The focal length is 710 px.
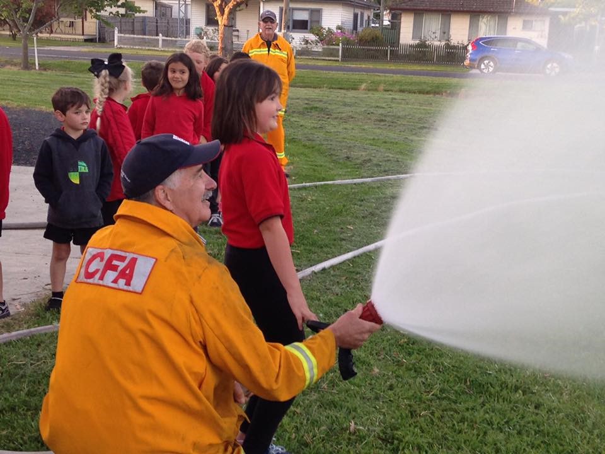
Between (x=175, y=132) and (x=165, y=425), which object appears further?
(x=175, y=132)

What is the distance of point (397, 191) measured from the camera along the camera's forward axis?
9.09m

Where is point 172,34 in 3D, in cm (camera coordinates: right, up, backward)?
(-976, 1444, -5297)

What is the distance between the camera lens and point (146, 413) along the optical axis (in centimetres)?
201

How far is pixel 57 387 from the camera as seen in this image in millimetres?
2119

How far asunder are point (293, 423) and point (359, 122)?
1231 cm

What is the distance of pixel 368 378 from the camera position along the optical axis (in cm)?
417

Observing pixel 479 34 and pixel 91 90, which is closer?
pixel 91 90

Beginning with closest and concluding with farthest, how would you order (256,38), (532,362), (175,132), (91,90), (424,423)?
(424,423) < (532,362) < (175,132) < (256,38) < (91,90)

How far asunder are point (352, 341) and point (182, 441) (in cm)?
71

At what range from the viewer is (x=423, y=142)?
523 inches

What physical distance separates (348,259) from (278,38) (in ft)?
15.8

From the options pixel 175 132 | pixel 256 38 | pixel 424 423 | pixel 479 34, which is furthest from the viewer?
pixel 479 34

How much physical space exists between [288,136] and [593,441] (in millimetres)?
10190

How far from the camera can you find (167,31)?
2098 inches

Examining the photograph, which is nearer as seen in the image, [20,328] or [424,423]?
[424,423]

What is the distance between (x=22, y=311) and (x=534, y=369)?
348 cm

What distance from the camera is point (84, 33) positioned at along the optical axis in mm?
52844

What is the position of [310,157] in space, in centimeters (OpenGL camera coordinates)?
(12, 109, -1118)

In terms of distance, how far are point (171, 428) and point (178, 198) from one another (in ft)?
2.32

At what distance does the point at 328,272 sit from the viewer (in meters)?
5.94

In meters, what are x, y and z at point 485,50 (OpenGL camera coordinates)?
(7.20, 6.96, -27.80)

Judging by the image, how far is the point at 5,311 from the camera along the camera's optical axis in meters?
4.91
